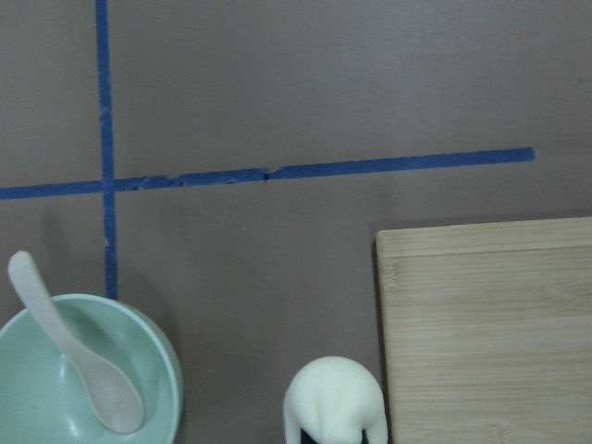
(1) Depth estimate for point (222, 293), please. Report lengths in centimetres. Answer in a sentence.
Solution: In this image, the depth of point (222, 293) is roughly 32.5 cm.
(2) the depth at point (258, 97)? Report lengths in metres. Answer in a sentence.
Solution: Along the camera's viewing axis, point (258, 97) is 0.333 m out.
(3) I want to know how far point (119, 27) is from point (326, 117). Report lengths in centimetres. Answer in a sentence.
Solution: The actual distance between point (119, 27) and point (326, 117) is close to 18.6 cm.
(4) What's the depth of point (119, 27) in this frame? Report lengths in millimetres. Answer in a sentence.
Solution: Relative to the camera, point (119, 27) sits at a depth of 349 mm.
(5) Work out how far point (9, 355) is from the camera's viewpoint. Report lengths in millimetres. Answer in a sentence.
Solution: The range from the camera to point (9, 355) is 293 mm.
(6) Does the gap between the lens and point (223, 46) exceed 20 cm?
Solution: yes
